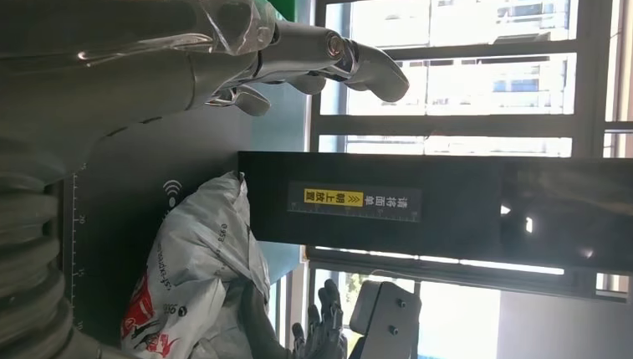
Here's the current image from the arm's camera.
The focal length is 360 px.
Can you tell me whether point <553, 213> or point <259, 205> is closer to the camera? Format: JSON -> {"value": "point <553, 213>"}
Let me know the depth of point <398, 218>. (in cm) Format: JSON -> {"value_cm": 52.9}
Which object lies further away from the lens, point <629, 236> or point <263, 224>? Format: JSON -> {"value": "point <263, 224>"}
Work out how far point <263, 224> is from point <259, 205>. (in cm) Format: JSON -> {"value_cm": 3.3}
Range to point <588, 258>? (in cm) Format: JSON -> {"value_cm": 46.1}
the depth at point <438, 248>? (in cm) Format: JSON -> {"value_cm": 51.2}
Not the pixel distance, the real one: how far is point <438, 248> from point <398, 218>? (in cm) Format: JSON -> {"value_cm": 6.8}
